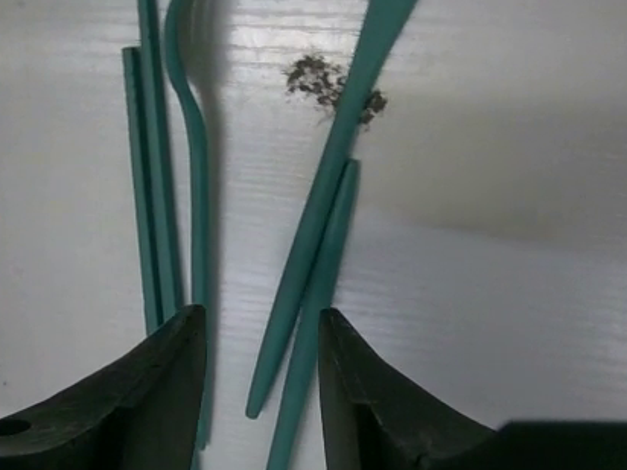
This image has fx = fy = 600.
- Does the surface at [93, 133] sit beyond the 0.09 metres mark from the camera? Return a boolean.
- True
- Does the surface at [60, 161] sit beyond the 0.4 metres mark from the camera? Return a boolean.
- False
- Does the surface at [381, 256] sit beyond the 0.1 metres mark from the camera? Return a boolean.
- True
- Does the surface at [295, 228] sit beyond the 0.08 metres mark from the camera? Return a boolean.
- True
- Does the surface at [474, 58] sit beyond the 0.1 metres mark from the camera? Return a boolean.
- True
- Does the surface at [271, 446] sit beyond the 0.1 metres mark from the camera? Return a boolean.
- True
